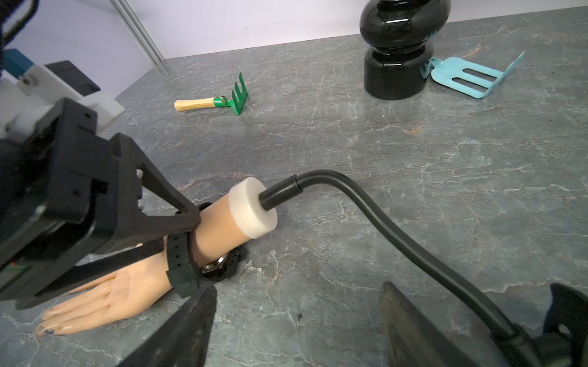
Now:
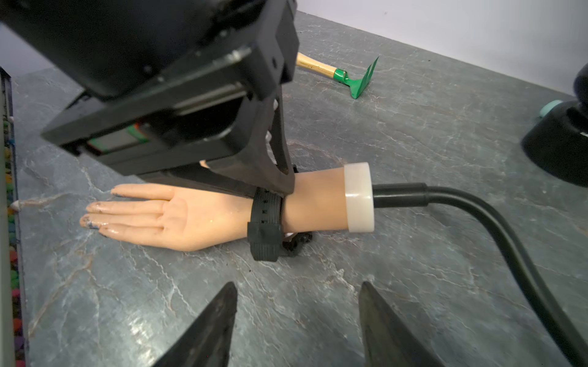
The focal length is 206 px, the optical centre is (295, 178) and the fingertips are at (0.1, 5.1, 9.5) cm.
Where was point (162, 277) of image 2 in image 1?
[105, 358]
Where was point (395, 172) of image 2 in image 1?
[278, 160]
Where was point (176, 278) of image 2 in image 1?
[118, 351]
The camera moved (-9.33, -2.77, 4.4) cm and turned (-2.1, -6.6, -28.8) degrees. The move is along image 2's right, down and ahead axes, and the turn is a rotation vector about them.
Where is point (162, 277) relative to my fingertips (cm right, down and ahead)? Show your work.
Match in image 1: (105, 358)
Lens distortion: small, but non-square pixels can throw off triangulation
Depth ≈ 17.4 cm
Right of the camera ≈ -11.3 cm
Down from the camera ≈ 7.8 cm
Offset = (right, down, depth) - fingertips = (-11.3, 7.8, 17.4) - (0.1, 5.1, 9.5) = (-11.4, 2.7, 7.9) cm
Is that point where the fingertips would close? no
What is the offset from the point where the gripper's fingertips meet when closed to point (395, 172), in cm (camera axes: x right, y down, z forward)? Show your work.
Match in image 1: (278, 160)
Lens distortion: small
Without the rotation = (278, 160) rotated by (2.1, 6.6, 28.8) degrees = (313, 153)
Disparity in x = 313 - 395 = -82 px
Pixels from centre = 313 - 295 = 18 px
Depth = (focal length * move right - pixels from centre * move ahead) / disparity = (206 * (-9.33) - 18 * 4.4) / (-82) = (-1921.98 - 79.2) / (-82) = -2001.18 / (-82) = 24.4 cm
Right of the camera = (x - centre x) * depth / focal length = (395 - 295) * 24.4 / 206 = 11.8 cm
Down from the camera = (y - centre y) * depth / focal length = (172 - 178) * 24.4 / 206 = -0.7 cm
Offset = (right, down, depth) - fingertips = (11.8, -0.7, 24.4) - (0.1, 5.1, 9.5) = (11.7, -5.8, 14.9) cm
Is that point where the fingertips would close? no
